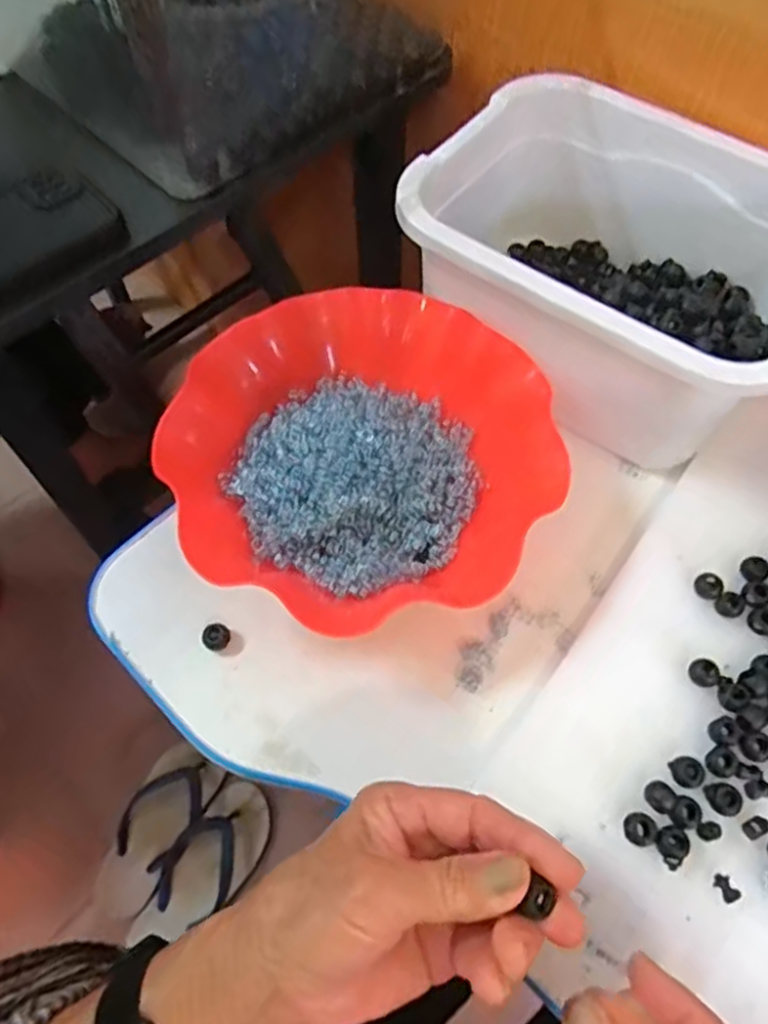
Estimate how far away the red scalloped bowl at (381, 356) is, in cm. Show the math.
Edge pixels: (152, 466), (570, 466)
True size ≈ 25.5 cm
Size in pixels = 570 − 152 = 418 px
Focal length ≈ 700 px
Depth = focal length × true size ÷ size in pixels = 700 × 25.5 ÷ 418 = 42.7 cm
